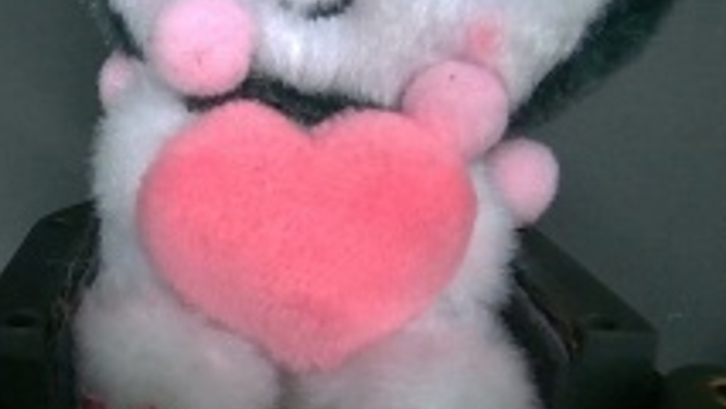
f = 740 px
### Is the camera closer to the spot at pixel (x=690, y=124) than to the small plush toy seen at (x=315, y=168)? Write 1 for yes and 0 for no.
0

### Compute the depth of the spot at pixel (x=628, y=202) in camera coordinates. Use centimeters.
13 cm

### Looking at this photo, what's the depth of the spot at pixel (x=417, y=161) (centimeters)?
7 cm

